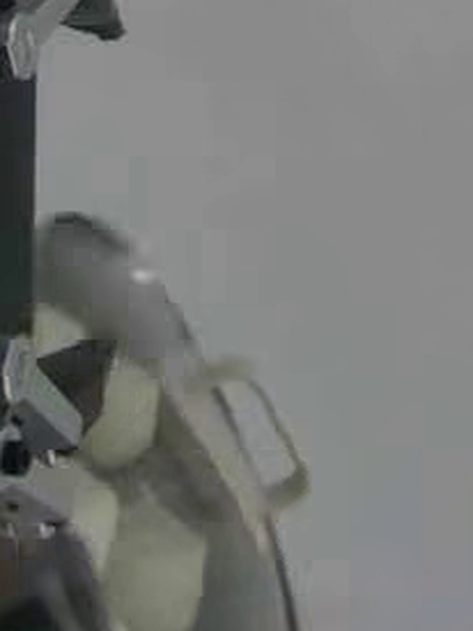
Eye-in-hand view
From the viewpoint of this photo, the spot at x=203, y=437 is 53.4cm away.
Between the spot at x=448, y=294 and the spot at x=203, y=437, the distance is 31.3cm.
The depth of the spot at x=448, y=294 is 72.7cm.
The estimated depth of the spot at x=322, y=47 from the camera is 66.2cm.
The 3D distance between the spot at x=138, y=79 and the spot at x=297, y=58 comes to 14.8cm.
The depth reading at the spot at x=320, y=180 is 70.0cm.
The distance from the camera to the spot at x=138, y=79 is 68.2cm.
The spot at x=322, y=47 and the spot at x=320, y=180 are 12.5cm apart.
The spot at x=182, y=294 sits 74.3cm from the camera.
